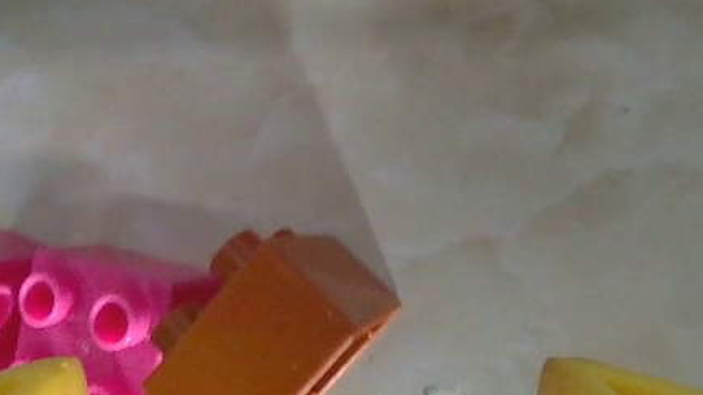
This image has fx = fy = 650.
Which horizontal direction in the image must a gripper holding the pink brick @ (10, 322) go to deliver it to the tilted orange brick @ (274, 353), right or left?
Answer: Right
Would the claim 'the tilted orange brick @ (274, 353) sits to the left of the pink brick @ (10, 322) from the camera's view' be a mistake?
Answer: Yes
